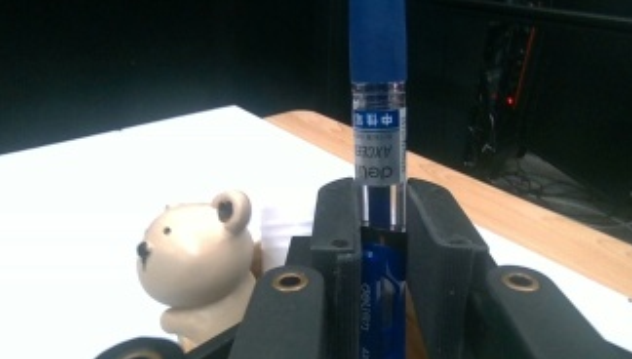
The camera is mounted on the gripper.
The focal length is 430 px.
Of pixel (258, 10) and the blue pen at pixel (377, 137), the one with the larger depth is pixel (258, 10).
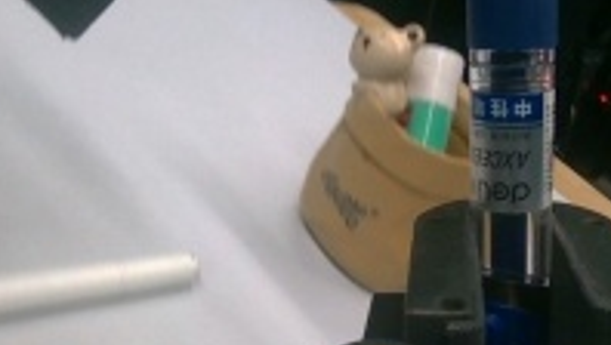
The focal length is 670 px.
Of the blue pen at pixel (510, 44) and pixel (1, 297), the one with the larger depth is pixel (1, 297).
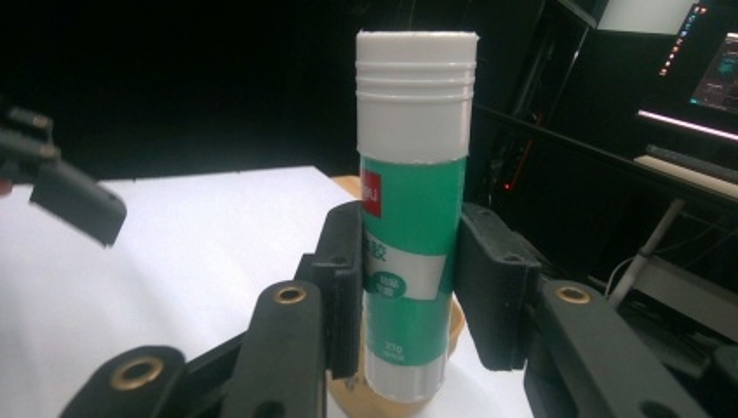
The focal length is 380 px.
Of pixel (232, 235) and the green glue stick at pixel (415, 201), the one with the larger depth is pixel (232, 235).
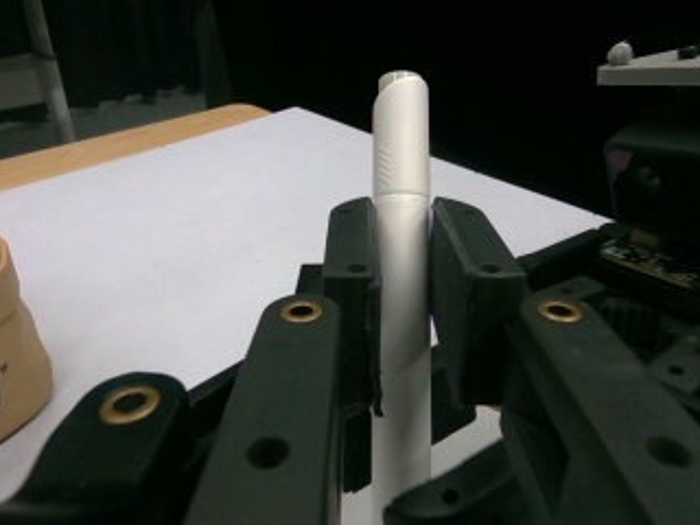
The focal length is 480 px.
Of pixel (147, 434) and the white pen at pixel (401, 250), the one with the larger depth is the white pen at pixel (401, 250).
